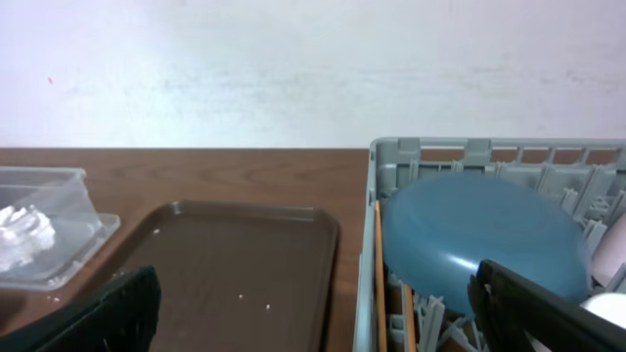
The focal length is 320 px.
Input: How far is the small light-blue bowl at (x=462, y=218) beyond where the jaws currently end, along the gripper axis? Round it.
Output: Still 0.18 m.
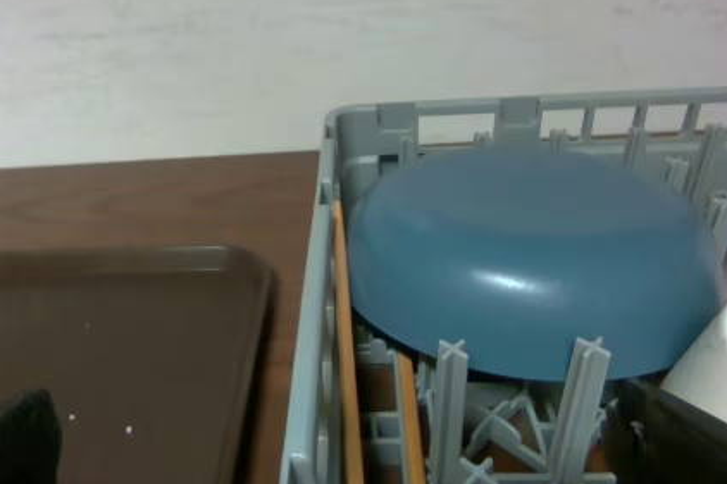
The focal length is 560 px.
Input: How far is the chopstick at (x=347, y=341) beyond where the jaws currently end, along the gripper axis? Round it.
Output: Still 0.14 m.
